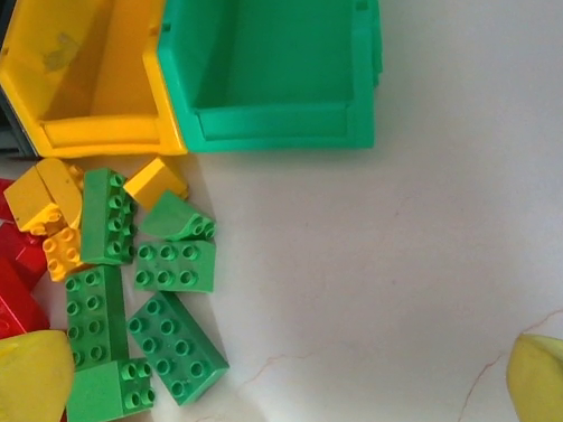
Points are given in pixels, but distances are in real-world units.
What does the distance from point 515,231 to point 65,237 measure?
0.951 ft

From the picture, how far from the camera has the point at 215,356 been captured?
10.53 inches

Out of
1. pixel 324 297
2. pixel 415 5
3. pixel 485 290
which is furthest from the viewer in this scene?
pixel 415 5

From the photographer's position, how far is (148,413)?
0.925 feet

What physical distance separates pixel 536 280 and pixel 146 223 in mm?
230

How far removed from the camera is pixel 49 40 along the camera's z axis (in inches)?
12.40

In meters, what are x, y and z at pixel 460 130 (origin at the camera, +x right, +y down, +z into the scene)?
(0.111, -0.050, 0.268)

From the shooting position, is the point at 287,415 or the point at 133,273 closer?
the point at 287,415

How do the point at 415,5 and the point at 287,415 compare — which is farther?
the point at 415,5

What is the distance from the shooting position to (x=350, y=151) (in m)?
0.286

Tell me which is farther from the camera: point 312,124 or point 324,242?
point 324,242

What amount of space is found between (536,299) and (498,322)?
0.024 meters

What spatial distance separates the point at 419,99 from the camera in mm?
281

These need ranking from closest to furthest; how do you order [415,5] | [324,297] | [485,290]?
[485,290]
[324,297]
[415,5]

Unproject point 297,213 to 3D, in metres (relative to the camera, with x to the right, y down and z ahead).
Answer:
(0.010, 0.001, 0.286)

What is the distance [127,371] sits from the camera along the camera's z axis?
0.263 m

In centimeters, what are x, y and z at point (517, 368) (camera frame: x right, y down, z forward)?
(4.9, 3.3, 9.2)

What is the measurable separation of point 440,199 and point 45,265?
28.1cm

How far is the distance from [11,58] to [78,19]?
7.6 cm

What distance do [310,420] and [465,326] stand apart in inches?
4.00

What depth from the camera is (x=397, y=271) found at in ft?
0.849

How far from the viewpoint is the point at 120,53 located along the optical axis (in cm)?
36.0

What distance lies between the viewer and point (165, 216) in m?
0.277
